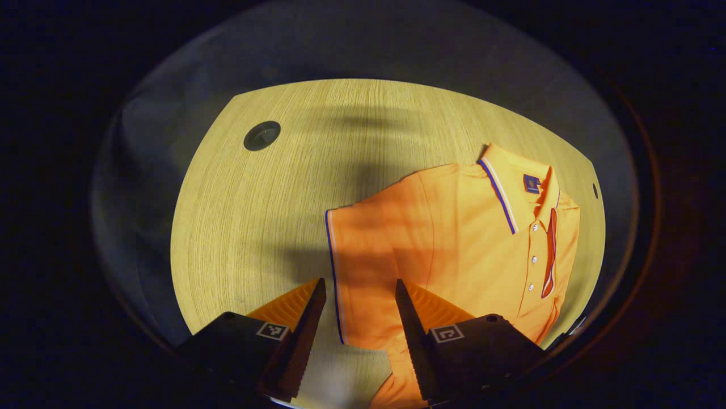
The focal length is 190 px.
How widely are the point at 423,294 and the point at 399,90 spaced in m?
0.317

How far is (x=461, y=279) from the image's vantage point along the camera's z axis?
152 millimetres

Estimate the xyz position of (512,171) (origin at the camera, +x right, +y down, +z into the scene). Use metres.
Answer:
(0.207, -0.058, 0.182)

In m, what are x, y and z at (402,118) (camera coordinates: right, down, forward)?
(0.055, -0.140, 0.216)

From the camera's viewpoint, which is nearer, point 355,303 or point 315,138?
point 355,303

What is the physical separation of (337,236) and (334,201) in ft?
0.129

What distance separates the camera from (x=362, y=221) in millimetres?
173

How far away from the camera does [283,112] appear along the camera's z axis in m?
0.224

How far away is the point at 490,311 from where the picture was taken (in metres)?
0.137

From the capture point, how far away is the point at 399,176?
0.189 m

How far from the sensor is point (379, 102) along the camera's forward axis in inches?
8.88

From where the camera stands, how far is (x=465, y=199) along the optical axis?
177 mm

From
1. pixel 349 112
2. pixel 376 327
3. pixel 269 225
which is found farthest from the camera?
pixel 349 112

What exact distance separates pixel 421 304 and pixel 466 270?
0.084 meters

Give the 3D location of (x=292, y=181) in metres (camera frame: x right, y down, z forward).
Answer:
(-0.077, -0.034, 0.189)

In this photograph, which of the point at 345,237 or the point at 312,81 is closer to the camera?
the point at 345,237

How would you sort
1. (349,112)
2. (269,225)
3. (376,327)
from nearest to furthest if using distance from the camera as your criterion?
(376,327), (269,225), (349,112)

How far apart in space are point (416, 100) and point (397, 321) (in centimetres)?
33.0

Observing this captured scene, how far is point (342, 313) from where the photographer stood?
144 mm

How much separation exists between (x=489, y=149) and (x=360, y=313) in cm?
26.9

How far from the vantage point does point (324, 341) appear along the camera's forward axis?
0.137 meters

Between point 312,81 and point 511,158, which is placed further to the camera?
point 312,81

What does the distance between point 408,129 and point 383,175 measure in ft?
0.281
